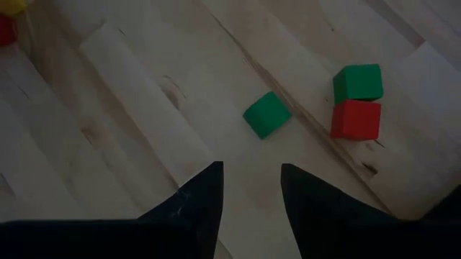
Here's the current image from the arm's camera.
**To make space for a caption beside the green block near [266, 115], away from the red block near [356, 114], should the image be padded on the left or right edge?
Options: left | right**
left

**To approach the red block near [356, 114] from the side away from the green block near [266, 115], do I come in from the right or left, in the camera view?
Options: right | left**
right

